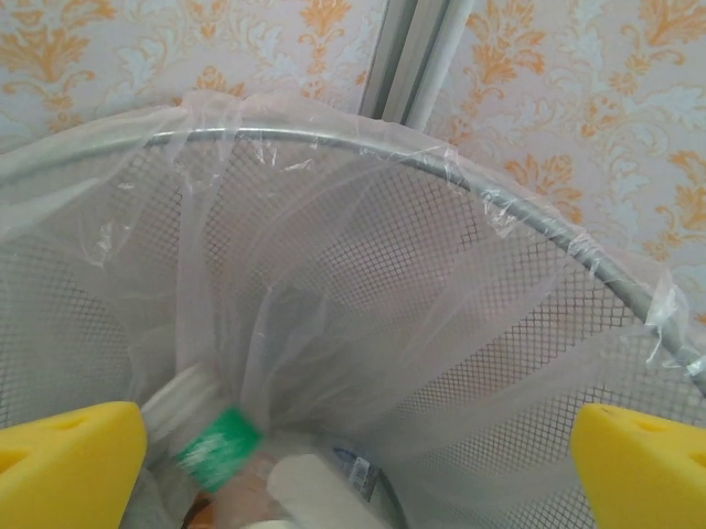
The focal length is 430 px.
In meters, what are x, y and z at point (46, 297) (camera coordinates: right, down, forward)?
(-0.103, 0.012, 0.142)

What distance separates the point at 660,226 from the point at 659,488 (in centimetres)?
20.9

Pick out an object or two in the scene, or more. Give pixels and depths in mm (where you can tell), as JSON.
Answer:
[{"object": "bin", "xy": [331, 138], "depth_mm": 165}, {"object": "blurred green-labelled bottle", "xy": [215, 446]}]

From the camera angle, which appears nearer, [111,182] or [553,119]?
[111,182]

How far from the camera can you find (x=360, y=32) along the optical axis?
0.271m

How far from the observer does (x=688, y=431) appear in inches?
3.01

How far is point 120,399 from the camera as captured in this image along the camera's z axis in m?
0.204

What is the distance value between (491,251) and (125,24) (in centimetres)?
18.1

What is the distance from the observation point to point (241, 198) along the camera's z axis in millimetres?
172

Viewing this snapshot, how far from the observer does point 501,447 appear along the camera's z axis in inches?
8.04

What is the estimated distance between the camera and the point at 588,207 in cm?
26.0

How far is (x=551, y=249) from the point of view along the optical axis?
0.525 feet

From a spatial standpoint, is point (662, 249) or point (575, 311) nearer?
point (575, 311)

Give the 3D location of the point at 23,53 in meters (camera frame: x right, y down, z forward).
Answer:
(-0.129, -0.080, 0.165)

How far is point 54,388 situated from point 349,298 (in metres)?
0.133

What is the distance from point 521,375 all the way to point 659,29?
173mm

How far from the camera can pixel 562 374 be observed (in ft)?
0.556

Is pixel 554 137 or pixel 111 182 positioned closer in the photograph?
pixel 111 182
